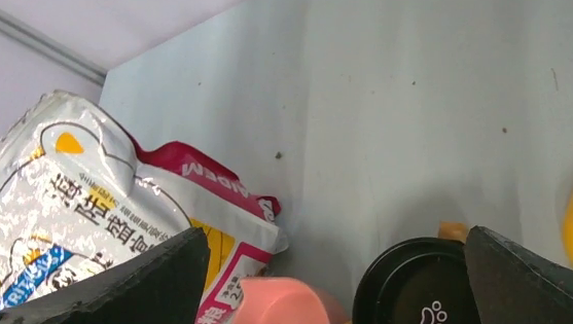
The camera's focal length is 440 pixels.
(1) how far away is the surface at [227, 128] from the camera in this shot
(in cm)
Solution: Estimated at 67.7 cm.
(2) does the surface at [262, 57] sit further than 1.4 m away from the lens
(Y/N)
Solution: N
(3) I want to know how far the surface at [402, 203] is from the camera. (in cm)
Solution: It's 44.4 cm away.
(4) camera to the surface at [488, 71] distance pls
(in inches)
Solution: Maybe 17.2 in.
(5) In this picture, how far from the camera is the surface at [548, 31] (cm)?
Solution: About 41.1 cm.
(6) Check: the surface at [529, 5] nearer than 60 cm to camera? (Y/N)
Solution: Y
